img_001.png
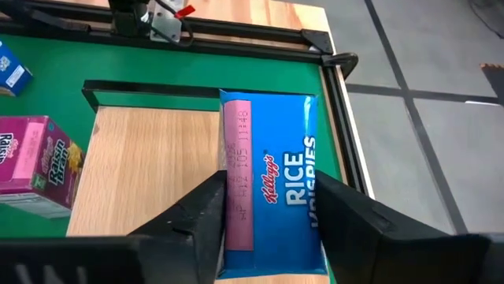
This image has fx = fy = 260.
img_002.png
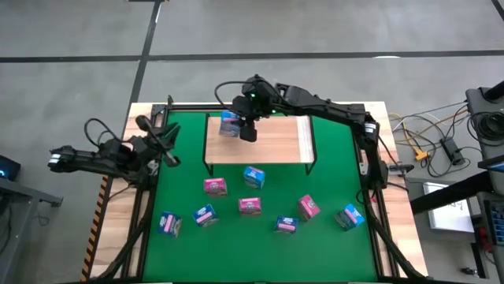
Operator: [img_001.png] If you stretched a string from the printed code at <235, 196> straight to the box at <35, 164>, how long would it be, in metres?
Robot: 0.225m
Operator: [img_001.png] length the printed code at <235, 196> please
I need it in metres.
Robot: 0.054m
